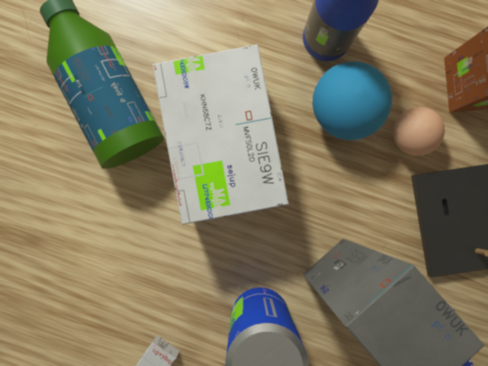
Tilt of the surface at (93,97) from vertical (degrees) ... 84
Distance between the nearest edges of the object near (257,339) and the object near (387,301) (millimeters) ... 28
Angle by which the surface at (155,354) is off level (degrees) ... 0
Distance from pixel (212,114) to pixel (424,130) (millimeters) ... 179
